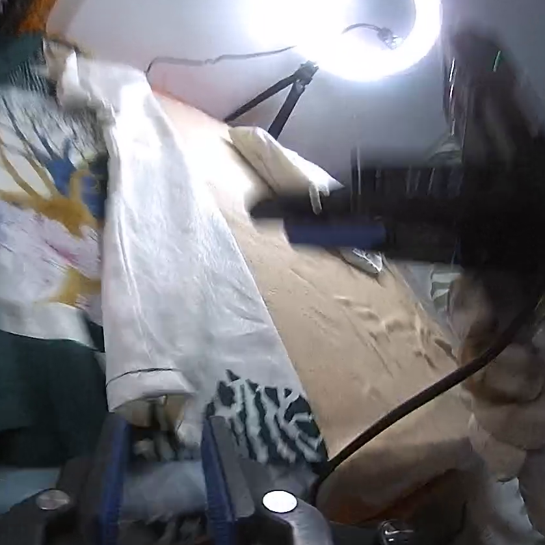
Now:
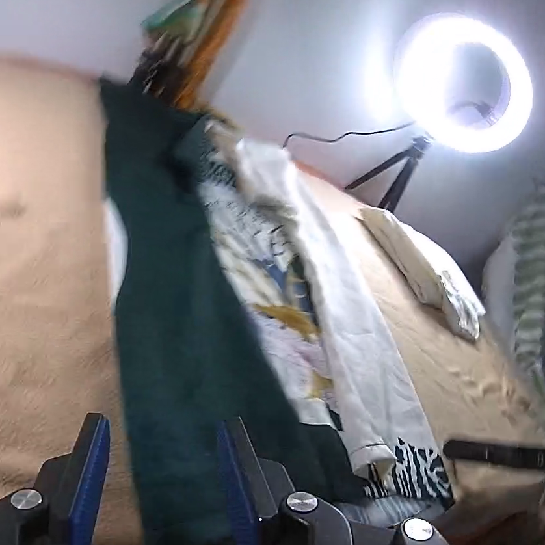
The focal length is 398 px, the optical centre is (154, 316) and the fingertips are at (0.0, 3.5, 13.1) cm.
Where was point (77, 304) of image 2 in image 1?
out of view
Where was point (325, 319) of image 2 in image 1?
[113, 211]
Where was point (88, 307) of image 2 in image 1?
out of view
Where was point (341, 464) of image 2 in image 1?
[83, 397]
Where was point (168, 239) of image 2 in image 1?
out of view
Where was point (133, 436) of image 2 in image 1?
out of view
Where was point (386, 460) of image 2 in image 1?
[174, 395]
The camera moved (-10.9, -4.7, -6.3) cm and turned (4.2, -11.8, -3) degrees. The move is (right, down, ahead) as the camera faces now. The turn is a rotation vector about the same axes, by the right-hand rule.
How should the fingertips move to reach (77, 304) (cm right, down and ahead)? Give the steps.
Same point in image 1: out of view, so can't triangulate
Depth by eye ≈ 21.3 cm
Right of the camera = (x − centre x) × depth / focal length = (77 − 154) × 21.3 / 398 = -4.1 cm
Down from the camera = (y − centre y) × depth / focal length = (304 − 316) × 21.3 / 398 = -0.6 cm
From the fingertips = (right, down, depth) − fingertips = (-4.1, -0.6, 21.3) − (0.0, 3.5, 13.1) = (-4.1, -4.1, 8.2) cm
Is that point where the fingertips would close? no
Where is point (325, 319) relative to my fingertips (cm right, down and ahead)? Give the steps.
Same point in image 1: (113, 211)
Lens distortion: too large to triangulate
Depth by eye ≈ 30.0 cm
Right of the camera ≈ 13.8 cm
Down from the camera ≈ 0.2 cm
From the fingertips = (right, down, depth) − fingertips = (13.8, 0.2, 30.0) − (0.0, 3.5, 13.1) = (13.8, -3.3, 16.9) cm
Is that point where the fingertips would close? no
